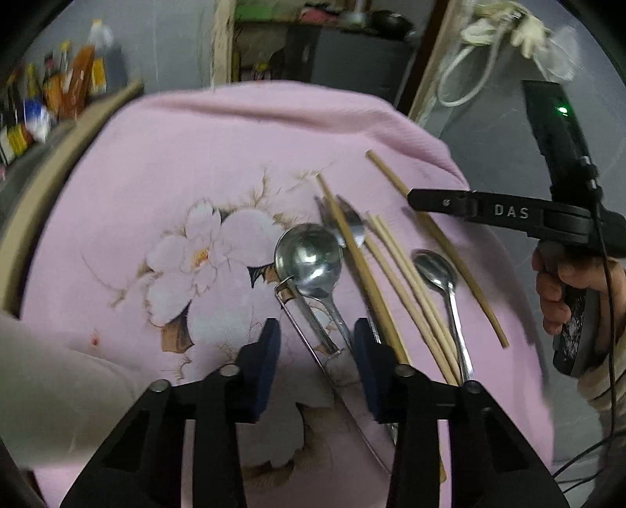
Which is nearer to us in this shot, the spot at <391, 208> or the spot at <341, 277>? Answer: The spot at <341, 277>
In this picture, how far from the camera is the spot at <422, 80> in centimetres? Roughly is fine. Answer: 63 centimetres
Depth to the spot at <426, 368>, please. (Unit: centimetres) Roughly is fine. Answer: 13 centimetres
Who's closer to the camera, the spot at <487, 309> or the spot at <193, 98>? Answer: The spot at <487, 309>
